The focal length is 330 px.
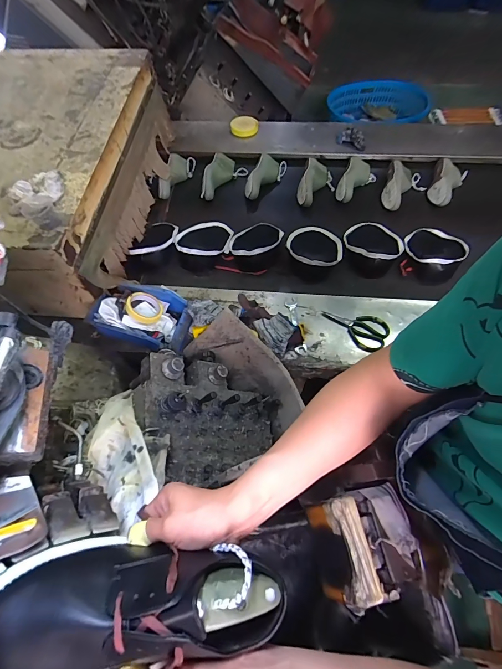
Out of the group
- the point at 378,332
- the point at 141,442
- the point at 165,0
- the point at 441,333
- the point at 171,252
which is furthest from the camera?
the point at 165,0

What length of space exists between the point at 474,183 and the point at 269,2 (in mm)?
1022

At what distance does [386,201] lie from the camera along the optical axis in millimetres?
1169

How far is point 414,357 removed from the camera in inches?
13.89

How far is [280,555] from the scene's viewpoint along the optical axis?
602 mm

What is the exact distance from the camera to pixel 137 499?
0.549 meters

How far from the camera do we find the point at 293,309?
964 millimetres

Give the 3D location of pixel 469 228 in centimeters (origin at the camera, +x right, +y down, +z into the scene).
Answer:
(72.6, -35.3, 109.3)

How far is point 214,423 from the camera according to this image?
0.739 m

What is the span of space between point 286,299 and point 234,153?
2.372ft

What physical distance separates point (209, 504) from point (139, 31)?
1.665 m

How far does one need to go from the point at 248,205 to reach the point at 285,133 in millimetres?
415

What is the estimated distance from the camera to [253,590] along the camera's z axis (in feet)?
0.962

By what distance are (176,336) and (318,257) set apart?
1.621 feet

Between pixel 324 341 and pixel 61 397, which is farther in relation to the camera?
pixel 324 341

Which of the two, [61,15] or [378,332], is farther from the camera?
[61,15]

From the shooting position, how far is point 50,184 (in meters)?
0.748

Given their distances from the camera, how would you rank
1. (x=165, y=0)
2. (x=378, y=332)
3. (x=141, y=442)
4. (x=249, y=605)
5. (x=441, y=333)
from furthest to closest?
(x=165, y=0) → (x=378, y=332) → (x=141, y=442) → (x=441, y=333) → (x=249, y=605)

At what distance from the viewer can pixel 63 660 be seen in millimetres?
263

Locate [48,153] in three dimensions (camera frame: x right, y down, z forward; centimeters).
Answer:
(-52.9, -47.2, 85.7)

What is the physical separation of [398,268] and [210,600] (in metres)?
1.016

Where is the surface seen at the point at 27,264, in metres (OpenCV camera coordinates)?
(-0.510, -0.160, 0.750)
